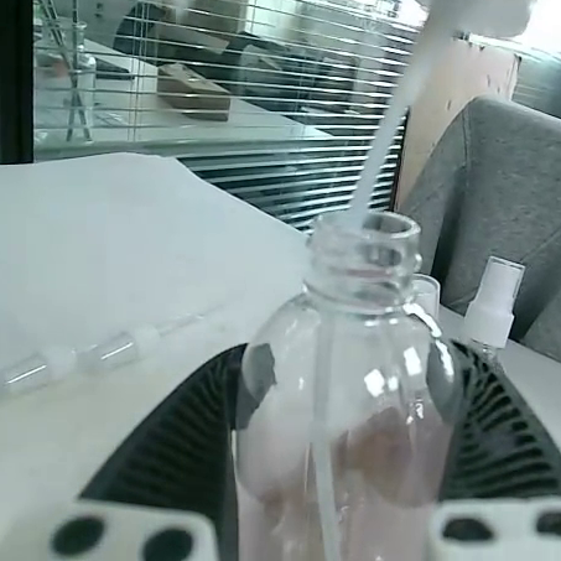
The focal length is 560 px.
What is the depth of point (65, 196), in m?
0.575
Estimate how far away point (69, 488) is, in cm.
27.4
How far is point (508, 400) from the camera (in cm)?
10.6
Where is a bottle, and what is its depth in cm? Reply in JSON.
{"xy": [351, 393], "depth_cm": 10.4}
